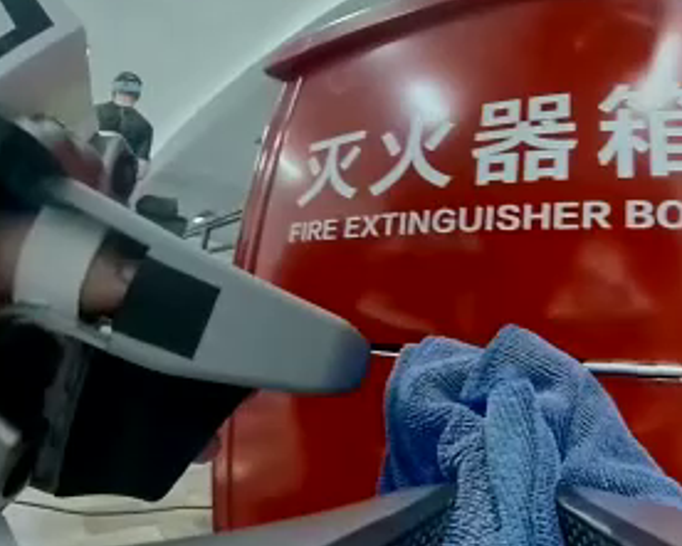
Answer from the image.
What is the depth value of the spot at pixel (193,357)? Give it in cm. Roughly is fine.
about 11cm
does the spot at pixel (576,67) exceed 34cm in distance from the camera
no
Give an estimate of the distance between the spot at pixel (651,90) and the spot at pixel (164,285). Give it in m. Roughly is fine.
about 0.19m
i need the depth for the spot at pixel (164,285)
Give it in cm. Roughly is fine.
about 11cm
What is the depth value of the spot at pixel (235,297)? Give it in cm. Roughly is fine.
about 11cm
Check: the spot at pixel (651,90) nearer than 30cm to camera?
yes
